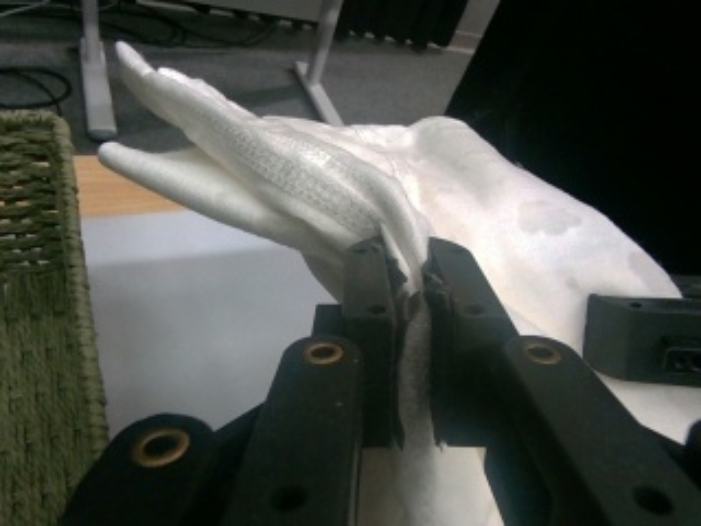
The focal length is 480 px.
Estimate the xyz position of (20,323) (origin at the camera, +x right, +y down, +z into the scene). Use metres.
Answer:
(-0.194, 0.036, 0.282)

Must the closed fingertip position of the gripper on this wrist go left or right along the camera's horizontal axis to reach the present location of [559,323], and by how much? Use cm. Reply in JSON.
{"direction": "right", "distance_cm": 4.8}

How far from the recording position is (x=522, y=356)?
6.9 centimetres

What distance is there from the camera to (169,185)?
0.124m

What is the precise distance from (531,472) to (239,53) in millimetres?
2043

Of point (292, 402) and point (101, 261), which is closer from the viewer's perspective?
point (292, 402)

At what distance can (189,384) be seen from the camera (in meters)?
0.294

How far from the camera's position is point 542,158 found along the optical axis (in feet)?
4.673

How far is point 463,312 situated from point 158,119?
1613 millimetres

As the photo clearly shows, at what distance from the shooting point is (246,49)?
1.900m

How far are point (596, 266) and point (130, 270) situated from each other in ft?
0.987

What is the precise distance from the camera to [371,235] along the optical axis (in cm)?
11.6

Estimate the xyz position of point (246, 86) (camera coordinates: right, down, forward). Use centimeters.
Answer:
(-37.4, -63.7, 172.4)

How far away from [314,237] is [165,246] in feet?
0.882

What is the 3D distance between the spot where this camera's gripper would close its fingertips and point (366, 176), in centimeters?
3.0

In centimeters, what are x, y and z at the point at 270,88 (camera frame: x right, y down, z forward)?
(-29.4, -64.4, 176.3)

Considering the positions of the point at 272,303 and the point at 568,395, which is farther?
the point at 272,303

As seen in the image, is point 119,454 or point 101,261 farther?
point 101,261

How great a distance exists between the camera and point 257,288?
35.9 centimetres

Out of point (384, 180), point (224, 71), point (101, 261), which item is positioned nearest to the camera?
point (384, 180)

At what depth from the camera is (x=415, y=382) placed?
0.291 feet

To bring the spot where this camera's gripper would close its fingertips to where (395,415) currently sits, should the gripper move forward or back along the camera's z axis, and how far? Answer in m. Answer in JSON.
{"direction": "back", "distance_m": 0.028}

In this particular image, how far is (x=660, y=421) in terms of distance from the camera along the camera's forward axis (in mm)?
122

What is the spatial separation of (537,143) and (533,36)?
0.304 metres

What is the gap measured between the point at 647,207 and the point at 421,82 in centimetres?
140.6

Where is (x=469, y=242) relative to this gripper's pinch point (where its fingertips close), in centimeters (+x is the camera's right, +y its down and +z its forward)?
(2.3, -1.4, 2.4)

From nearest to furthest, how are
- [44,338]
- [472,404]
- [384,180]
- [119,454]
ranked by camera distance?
[119,454] → [472,404] → [384,180] → [44,338]
